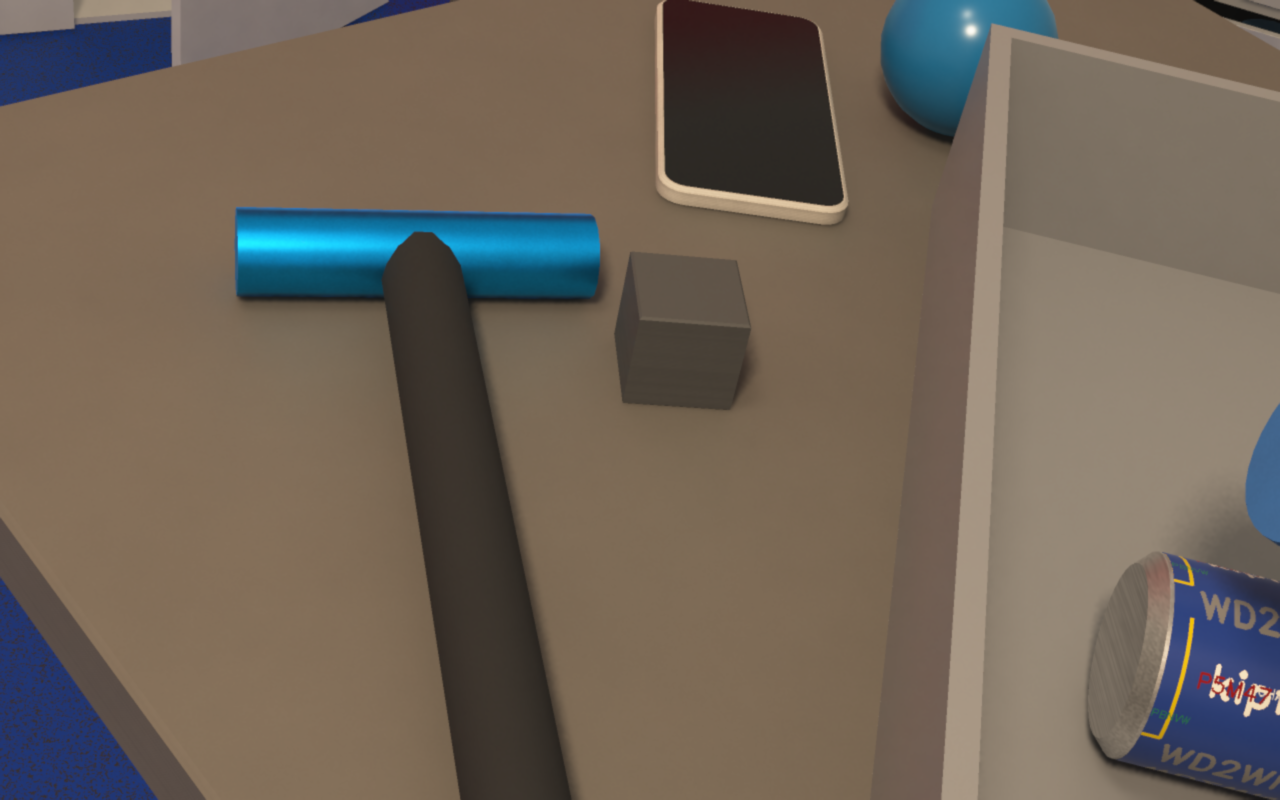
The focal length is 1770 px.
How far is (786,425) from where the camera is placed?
1.756 feet

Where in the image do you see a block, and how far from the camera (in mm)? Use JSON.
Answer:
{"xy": [681, 331], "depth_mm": 514}

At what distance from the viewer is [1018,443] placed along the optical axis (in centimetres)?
54.2

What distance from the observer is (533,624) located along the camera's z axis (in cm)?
43.1

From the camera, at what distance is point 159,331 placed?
0.521 m

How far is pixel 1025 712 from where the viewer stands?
458mm

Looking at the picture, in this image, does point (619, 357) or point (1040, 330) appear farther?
point (1040, 330)

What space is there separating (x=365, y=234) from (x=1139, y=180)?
10.67 inches

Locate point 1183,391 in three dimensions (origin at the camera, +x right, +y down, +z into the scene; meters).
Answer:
(0.178, -0.003, 0.577)

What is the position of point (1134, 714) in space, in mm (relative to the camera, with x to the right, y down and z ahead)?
(118, 75, 421)

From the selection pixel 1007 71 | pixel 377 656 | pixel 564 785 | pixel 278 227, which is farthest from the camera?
pixel 1007 71

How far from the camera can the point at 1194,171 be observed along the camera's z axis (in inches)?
23.96

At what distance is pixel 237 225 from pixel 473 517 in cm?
13.6

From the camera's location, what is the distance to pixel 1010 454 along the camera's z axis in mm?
538

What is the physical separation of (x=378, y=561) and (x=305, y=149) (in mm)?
196

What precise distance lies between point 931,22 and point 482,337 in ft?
0.718

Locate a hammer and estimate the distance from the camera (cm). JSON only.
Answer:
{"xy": [450, 440], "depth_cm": 46.8}

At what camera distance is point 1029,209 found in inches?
24.78

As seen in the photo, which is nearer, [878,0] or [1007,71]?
[1007,71]
